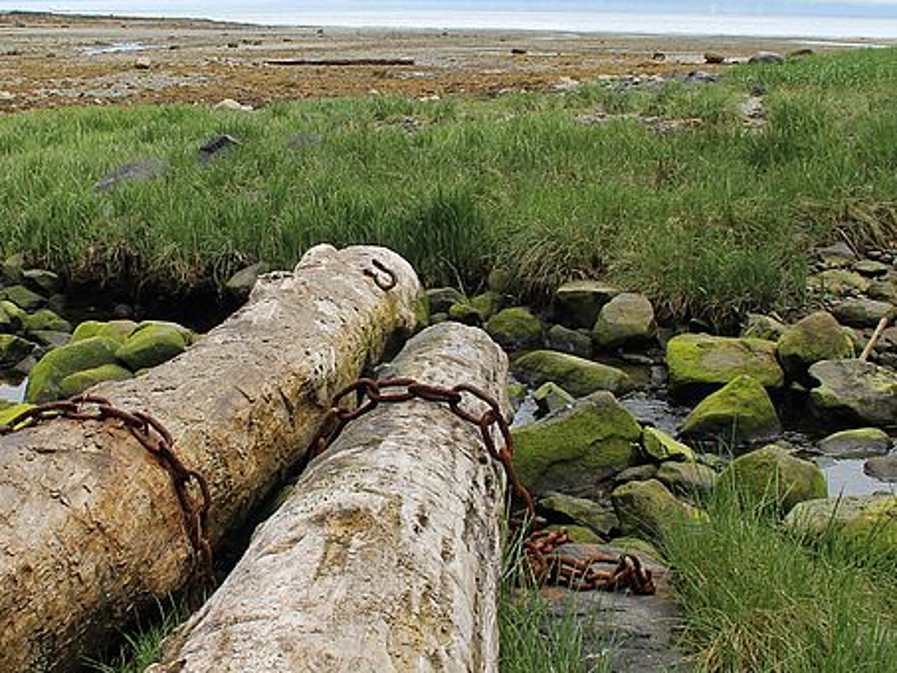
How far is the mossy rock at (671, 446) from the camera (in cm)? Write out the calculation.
Opposite edges: (640, 431), (696, 460)
Physical span ≈ 30.0 cm
Span in pixels = sqrt((696 - 640)^2 + (460 - 431)^2) = 63 px
Focal length ≈ 1130 px
Distance from the camera = focal length * physical span / span in pixels = 1130 * 30.0 / 63 = 538.1 cm
